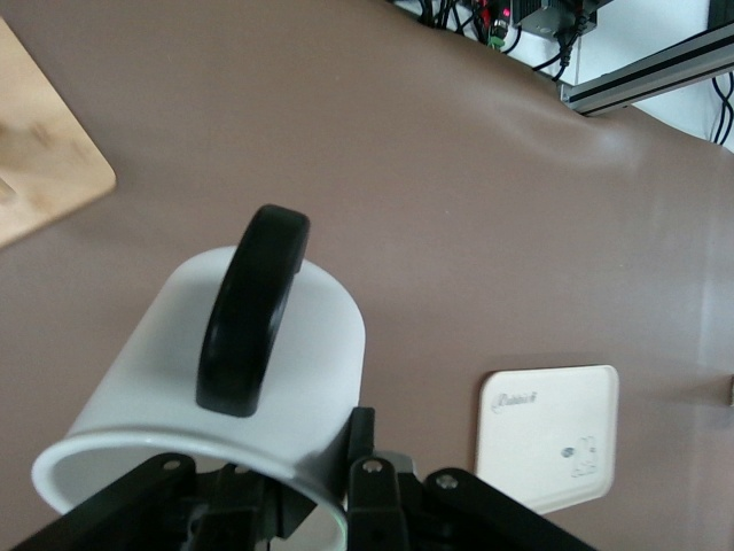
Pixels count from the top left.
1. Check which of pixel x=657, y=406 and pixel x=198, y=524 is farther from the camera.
Pixel x=657, y=406.
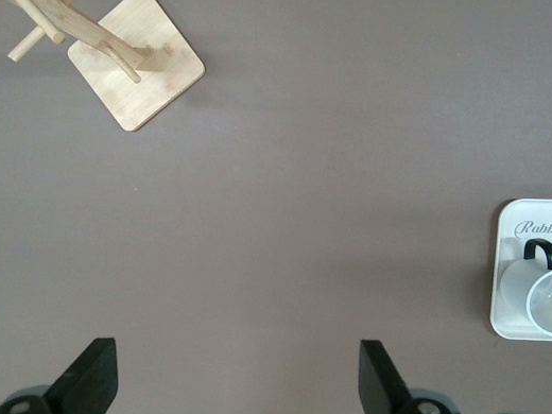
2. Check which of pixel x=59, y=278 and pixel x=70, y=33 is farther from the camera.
Pixel x=59, y=278.
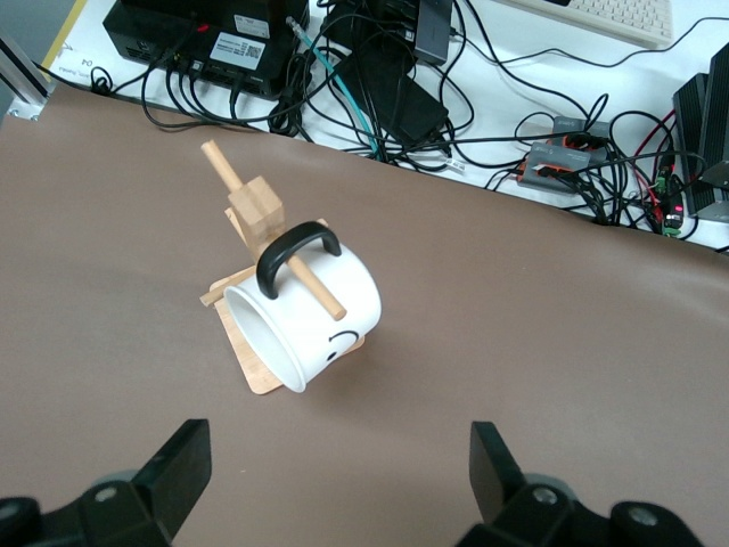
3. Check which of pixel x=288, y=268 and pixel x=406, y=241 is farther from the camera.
Pixel x=406, y=241.
